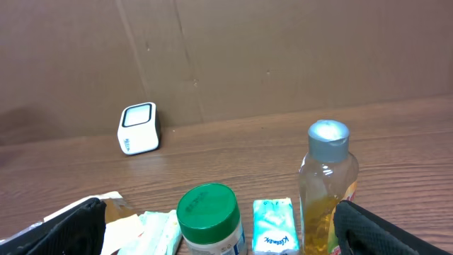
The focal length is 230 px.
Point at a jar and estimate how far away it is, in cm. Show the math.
Position in the image: (208, 214)
Opposite edges: (180, 228), (240, 216)
Apparent size = √((240 - 180)² + (228 - 216)²) = 61 px
Real size ≈ 6.1 cm
Distance = focal length · real size / apparent size = 230 · 6.1 / 61 = 23.0 cm
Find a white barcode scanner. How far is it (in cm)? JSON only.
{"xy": [139, 127], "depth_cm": 53.2}
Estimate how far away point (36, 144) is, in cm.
74.9
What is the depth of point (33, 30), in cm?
60.2
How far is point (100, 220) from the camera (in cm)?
9.3
